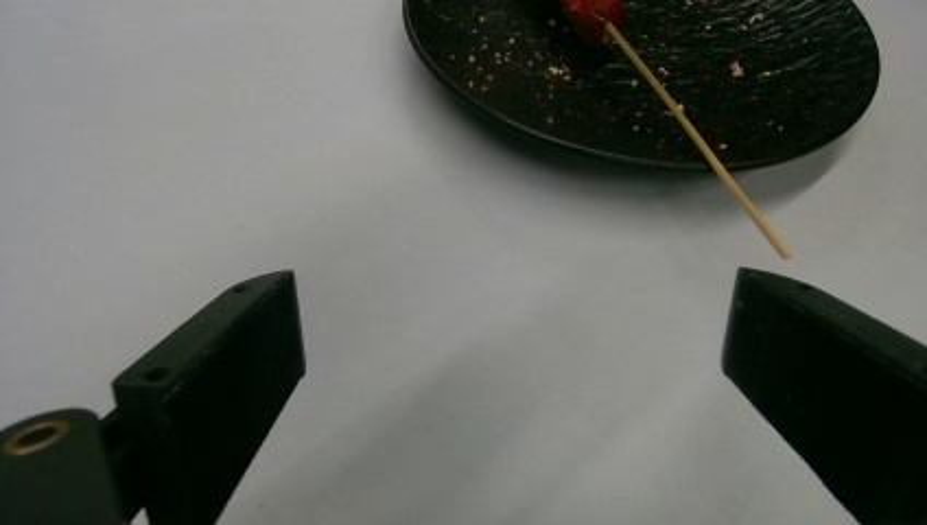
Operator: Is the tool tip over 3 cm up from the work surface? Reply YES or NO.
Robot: YES
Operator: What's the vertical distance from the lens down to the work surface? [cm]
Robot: 14
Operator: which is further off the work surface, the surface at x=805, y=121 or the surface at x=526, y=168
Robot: surface at x=805, y=121
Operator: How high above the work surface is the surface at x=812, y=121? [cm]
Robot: 2
